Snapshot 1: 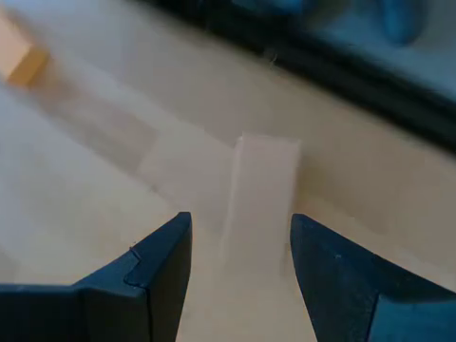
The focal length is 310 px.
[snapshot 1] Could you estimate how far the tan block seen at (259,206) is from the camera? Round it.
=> About 16 centimetres.
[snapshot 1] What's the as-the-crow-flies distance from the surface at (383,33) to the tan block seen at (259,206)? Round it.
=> It's about 12 centimetres.
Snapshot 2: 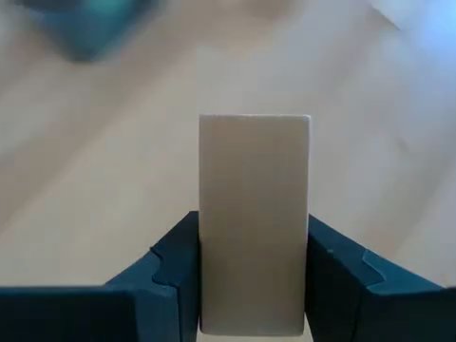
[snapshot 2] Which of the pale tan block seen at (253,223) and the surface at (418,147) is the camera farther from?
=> The farther one is the surface at (418,147).
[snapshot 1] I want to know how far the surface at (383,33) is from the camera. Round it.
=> 18 centimetres.
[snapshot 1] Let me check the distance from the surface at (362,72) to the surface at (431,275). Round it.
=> They're about 11 centimetres apart.
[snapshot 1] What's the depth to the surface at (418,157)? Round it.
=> The surface at (418,157) sits about 17 centimetres away.
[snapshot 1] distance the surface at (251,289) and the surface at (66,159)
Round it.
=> Roughly 15 centimetres.
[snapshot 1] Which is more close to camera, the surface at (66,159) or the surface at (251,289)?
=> Pretty sure it's the surface at (251,289).
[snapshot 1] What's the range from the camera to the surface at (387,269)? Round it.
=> Its depth is about 7 centimetres.
